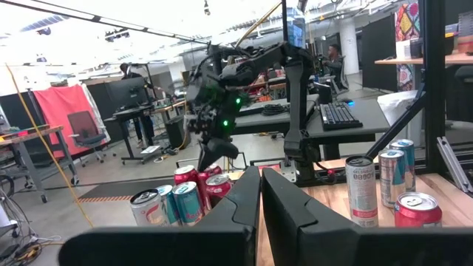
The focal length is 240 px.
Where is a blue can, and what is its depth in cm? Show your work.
Location: (185, 191)
Opposite edges: (177, 207), (199, 200)
Apparent size = √((199 - 177)² + (207 - 200)²) = 23 px
Actual size ≈ 4.6 cm
Depth = focal length × actual size / apparent size = 240 × 4.6 / 23 = 48.0 cm
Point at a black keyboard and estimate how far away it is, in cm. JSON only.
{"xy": [338, 119], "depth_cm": 106.6}
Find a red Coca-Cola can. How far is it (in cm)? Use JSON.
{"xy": [417, 211], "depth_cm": 37.8}
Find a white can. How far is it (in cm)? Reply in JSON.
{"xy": [358, 163], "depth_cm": 50.6}
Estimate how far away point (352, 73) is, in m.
5.109
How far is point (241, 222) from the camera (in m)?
0.059
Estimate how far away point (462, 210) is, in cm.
52.4
